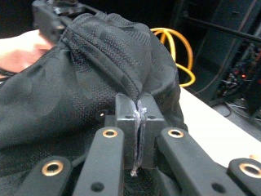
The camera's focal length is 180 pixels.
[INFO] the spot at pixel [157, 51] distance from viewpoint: 16.9 cm
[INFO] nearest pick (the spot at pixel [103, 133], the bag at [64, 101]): the spot at pixel [103, 133]
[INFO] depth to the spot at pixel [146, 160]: 8.6 cm
